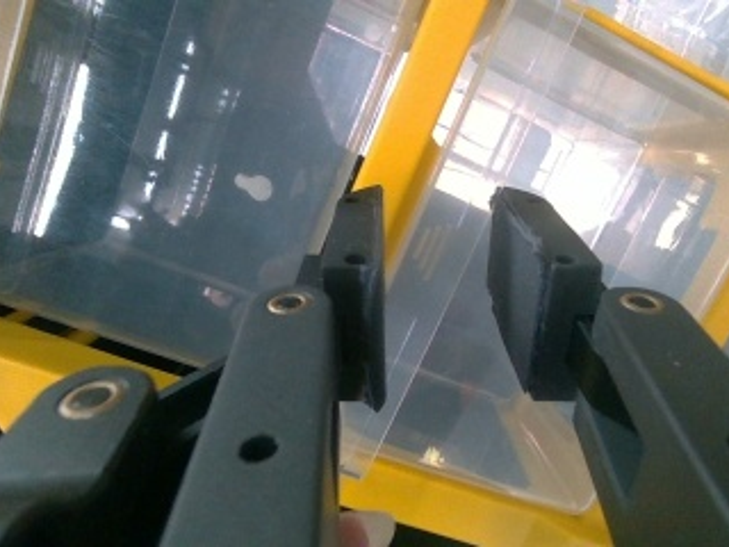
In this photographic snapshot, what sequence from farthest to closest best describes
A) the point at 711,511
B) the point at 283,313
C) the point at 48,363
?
the point at 48,363 → the point at 283,313 → the point at 711,511

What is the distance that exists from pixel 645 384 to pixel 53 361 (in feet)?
0.40

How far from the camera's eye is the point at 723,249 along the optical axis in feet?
0.36

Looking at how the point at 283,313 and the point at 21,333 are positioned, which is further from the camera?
the point at 21,333

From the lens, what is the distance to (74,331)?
129 mm

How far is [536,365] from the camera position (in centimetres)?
8.8

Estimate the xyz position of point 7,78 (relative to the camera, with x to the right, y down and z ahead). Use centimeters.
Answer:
(-7.2, -4.0, 10.6)

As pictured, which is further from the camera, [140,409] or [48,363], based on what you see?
[48,363]

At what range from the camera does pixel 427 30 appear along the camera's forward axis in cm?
10.7

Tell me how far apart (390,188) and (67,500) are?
7.6 cm

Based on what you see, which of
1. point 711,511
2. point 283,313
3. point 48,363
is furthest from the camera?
point 48,363

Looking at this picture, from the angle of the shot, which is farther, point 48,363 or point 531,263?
point 48,363

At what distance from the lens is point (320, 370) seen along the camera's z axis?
0.209ft

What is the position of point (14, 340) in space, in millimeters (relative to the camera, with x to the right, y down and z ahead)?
(-79, 15, 118)

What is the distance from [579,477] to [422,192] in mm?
91

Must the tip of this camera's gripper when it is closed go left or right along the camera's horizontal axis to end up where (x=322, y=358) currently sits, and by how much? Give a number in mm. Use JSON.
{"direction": "left", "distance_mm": 19}

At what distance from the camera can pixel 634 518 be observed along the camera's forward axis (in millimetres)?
62

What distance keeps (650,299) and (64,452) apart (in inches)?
3.25

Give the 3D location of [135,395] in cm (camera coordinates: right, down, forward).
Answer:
(-2.9, 1.5, 6.4)

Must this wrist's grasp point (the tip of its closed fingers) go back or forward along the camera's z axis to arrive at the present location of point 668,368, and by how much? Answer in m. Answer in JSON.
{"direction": "back", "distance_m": 0.045}

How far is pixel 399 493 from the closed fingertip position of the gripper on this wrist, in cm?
6.5

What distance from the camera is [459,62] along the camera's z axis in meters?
0.10

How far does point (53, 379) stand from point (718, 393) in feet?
0.41

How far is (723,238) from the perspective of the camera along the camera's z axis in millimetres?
112

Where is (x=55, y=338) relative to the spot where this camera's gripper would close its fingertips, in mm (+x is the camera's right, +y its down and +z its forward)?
(-88, 20, 18)

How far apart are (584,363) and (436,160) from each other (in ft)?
0.17

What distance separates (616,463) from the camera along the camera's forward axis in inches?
2.74
